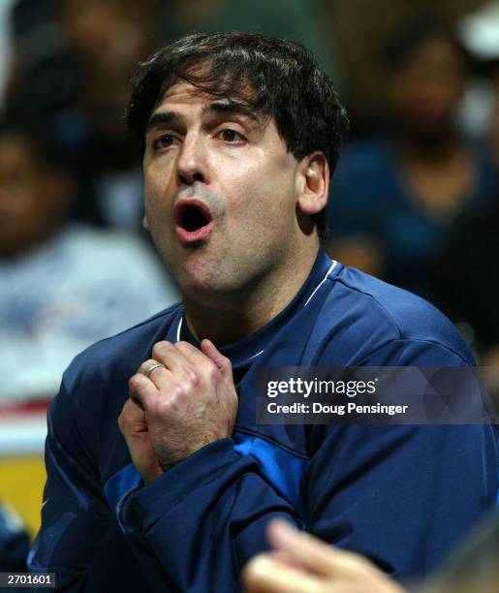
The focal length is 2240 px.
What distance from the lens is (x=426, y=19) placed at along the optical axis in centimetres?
889

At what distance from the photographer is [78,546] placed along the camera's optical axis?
4051mm

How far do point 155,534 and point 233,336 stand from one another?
2.27 feet

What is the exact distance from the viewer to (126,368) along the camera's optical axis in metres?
4.14

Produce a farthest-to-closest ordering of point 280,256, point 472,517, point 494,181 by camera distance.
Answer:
point 494,181
point 280,256
point 472,517

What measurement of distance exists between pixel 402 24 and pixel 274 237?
5363 millimetres

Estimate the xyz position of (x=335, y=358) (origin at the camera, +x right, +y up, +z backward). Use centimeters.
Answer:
(14, -10, -372)

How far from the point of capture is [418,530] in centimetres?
331

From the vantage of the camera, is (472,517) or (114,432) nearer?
(472,517)

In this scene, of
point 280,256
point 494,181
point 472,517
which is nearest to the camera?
point 472,517

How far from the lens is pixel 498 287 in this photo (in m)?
7.34

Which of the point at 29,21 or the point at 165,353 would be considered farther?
the point at 29,21

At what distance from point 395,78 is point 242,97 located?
4810 mm

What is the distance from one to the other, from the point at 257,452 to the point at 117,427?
0.42 m

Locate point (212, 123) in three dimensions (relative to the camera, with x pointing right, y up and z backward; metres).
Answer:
(-0.06, 0.30, -3.91)

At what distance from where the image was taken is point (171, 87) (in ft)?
13.3

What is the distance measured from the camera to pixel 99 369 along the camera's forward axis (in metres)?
4.21

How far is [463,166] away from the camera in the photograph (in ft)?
27.7

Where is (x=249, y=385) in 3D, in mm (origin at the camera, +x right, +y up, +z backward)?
(0, -150, -3801)

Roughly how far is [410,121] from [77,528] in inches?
182

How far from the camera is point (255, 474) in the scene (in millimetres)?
3553

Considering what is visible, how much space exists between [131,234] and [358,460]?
4948 millimetres
